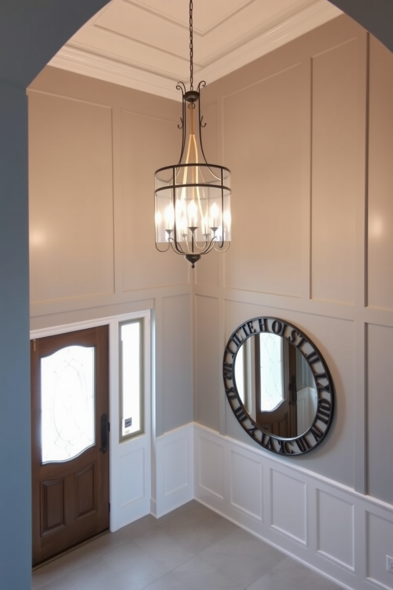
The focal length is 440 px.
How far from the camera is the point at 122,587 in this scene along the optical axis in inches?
127

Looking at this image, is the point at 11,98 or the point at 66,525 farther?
the point at 66,525

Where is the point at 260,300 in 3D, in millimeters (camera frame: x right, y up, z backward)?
(525, -44, -3572)

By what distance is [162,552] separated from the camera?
359 cm

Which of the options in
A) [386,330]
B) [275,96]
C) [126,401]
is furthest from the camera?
[126,401]

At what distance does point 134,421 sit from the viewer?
405cm

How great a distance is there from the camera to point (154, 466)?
4.10 m

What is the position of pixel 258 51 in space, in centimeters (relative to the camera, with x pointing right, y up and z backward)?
(48, 187, -338)

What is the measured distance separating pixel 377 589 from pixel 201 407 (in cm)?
197

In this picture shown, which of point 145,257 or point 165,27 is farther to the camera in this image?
point 145,257

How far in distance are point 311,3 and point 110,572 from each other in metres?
4.31

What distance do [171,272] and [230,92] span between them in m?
1.64

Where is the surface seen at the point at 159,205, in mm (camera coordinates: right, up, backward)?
(-206, 494, -2414)

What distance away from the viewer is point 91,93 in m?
3.45

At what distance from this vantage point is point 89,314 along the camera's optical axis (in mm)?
3545

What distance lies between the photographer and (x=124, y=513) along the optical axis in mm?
3955

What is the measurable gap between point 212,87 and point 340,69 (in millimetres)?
1295

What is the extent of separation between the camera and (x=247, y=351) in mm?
3725

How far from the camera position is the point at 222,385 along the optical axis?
399 centimetres

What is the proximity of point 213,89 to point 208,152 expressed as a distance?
1.73ft

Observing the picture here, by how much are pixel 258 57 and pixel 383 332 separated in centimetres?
229

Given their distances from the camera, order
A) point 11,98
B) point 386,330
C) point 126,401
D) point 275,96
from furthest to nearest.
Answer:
1. point 126,401
2. point 275,96
3. point 386,330
4. point 11,98

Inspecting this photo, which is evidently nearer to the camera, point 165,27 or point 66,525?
point 165,27
